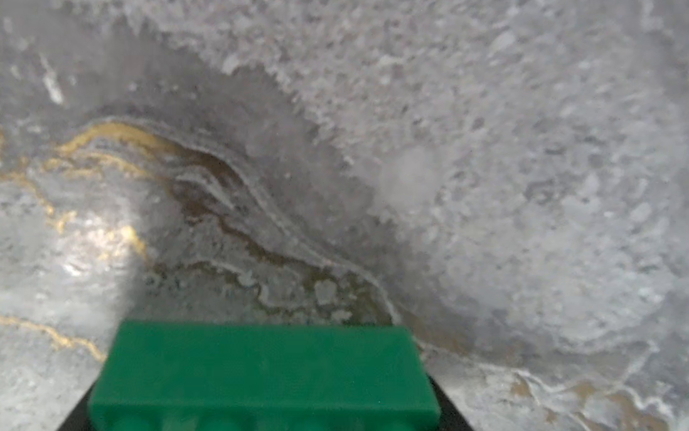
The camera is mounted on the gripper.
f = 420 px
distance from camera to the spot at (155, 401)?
Around 7.0 centimeters
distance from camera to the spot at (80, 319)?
Around 8.7 centimeters
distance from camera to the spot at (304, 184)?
Around 8.1 centimeters
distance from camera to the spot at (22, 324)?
Around 8.5 centimeters
